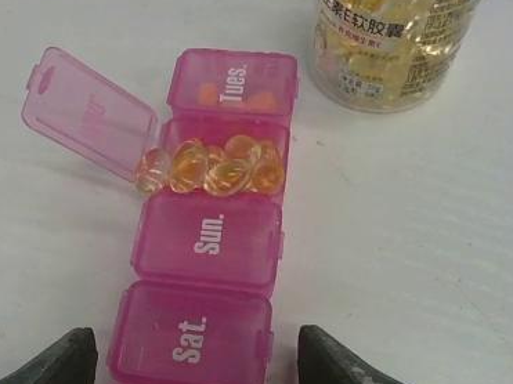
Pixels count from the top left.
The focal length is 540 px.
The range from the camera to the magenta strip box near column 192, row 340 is 13.5 centimeters.
